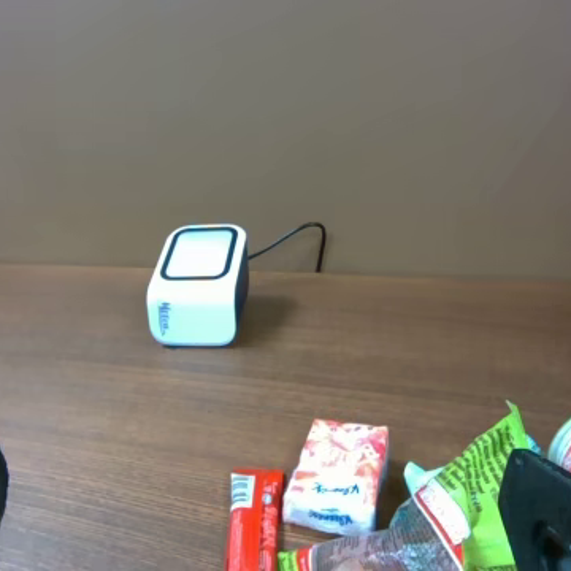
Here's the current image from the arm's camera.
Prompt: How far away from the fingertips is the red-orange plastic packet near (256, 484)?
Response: 0.249 m

